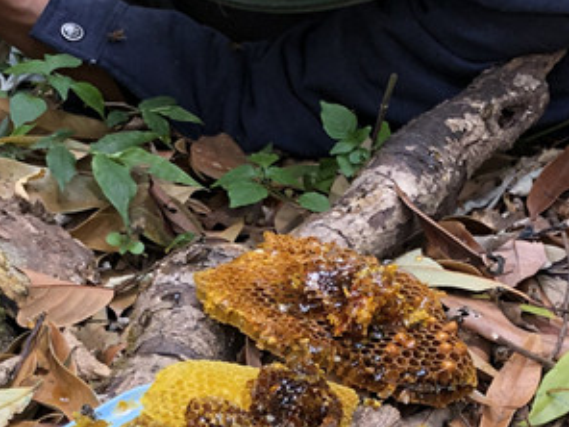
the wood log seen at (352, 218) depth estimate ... 1036 mm
